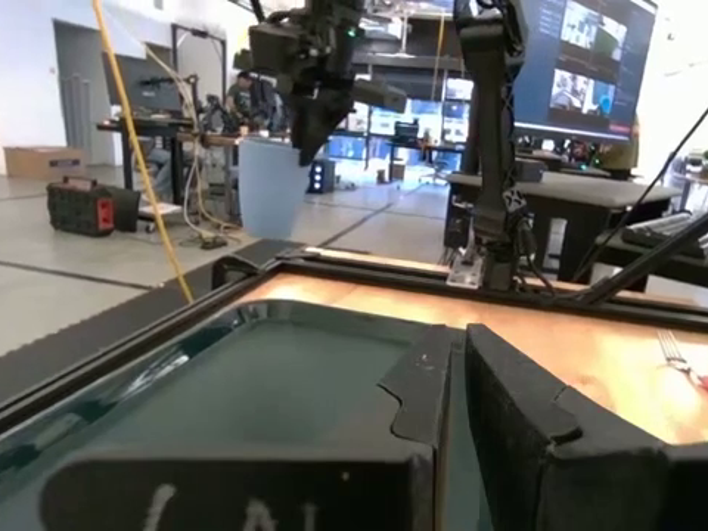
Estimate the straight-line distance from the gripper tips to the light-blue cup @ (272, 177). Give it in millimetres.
I'd put it at 432 millimetres.
